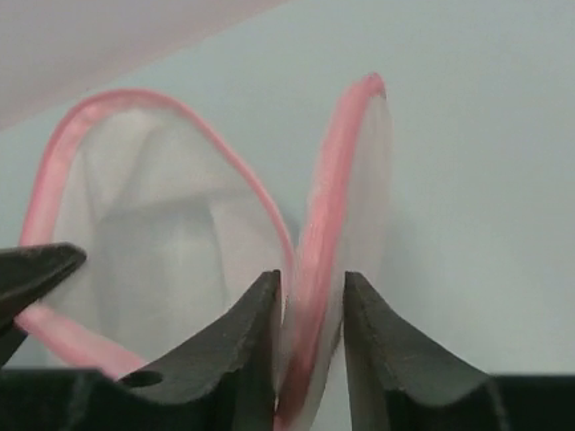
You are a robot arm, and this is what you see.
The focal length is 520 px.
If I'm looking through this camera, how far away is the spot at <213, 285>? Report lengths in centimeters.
About 33.4 cm.
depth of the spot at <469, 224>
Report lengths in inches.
About 13.0 in.
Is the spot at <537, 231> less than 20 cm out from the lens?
No.
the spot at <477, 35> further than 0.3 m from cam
Yes.
